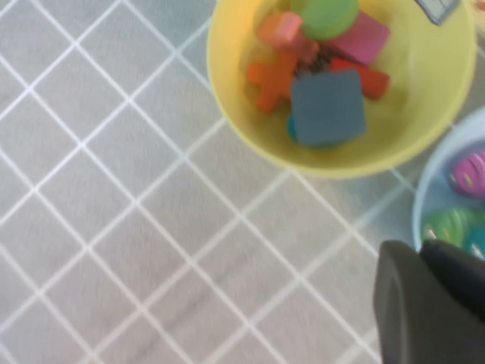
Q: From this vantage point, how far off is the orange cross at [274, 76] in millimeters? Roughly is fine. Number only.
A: 245
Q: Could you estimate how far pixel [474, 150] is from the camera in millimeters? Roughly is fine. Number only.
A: 234
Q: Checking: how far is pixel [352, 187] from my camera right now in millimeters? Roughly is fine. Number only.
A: 251
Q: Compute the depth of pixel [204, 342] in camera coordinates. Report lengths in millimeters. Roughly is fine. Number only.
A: 256
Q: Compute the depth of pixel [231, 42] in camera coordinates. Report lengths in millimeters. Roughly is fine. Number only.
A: 247
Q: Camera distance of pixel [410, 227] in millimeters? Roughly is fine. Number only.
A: 246
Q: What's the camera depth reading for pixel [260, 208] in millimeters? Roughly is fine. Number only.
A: 257
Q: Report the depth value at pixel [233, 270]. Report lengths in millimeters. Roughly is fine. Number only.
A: 257
